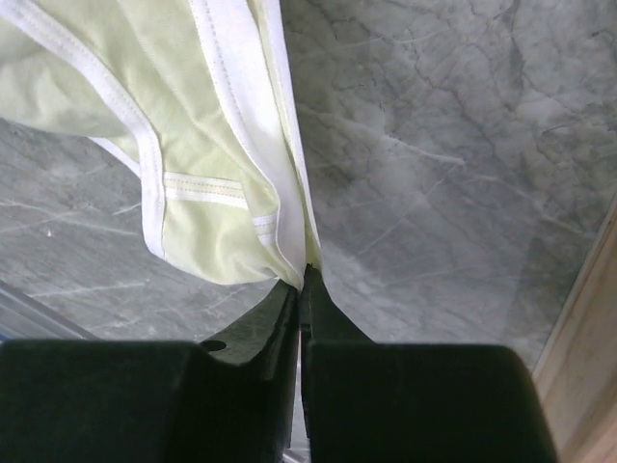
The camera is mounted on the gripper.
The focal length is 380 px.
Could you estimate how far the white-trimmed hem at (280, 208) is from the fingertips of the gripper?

Looks like 3.8 centimetres.

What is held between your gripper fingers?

the pale yellow-green fabric with white trim

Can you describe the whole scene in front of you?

Your two black gripper fingers are at the bottom of the view, holding the end of a pale yellow-green cloth item with stitched white edging. Beneath it is a grey surface with marble-like veins. A strip of light wood runs along the lower right edge, and a clear or bluish edge shows at the lower left.

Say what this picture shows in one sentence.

Black gripper jaws are pinching a pale yellow-green piece of fabric with white trim above a grey marbled surface.

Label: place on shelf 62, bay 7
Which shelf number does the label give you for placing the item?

shelf 62

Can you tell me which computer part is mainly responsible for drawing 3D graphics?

the graphics card (GPU)

